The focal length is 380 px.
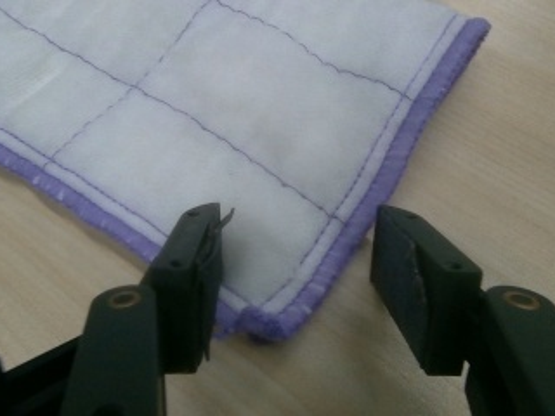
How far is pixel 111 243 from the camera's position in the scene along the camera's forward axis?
11.5cm

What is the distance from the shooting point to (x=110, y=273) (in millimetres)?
111

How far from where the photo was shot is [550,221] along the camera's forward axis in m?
0.116

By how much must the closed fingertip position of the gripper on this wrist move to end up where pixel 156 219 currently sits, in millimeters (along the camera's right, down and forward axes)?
(-42, -3, 4)

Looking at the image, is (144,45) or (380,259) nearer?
(380,259)

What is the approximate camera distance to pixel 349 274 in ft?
0.364

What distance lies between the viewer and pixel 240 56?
5.41 inches

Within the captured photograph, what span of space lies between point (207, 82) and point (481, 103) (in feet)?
0.314

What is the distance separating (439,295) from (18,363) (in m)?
0.111

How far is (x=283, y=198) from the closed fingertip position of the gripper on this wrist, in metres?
0.011

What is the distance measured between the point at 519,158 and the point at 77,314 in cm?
14.5

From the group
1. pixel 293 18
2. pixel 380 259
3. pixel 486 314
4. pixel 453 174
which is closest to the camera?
pixel 486 314

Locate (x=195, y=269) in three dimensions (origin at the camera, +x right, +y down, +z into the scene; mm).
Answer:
(-15, 12, 70)

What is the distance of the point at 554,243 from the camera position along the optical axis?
11.4 centimetres

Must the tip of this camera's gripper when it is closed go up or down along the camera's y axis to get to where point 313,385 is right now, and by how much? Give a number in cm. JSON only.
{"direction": "down", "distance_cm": 4.1}

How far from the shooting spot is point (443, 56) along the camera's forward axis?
0.129m

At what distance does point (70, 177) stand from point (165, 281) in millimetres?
76

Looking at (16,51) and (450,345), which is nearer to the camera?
(450,345)

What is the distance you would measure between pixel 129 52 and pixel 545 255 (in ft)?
0.508

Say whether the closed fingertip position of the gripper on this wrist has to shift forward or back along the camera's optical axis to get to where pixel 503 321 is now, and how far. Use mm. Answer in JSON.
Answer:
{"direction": "back", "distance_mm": 52}

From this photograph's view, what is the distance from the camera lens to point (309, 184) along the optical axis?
0.344 feet

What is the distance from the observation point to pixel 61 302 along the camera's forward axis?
0.355ft

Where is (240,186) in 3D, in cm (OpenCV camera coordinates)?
(-1.2, -0.7, 12.0)

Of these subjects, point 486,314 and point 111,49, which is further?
point 111,49

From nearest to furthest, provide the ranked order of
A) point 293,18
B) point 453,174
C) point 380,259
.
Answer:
point 380,259, point 453,174, point 293,18

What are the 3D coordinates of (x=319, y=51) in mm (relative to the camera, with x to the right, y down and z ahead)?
(15, -57, 137)

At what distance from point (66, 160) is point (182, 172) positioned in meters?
0.040
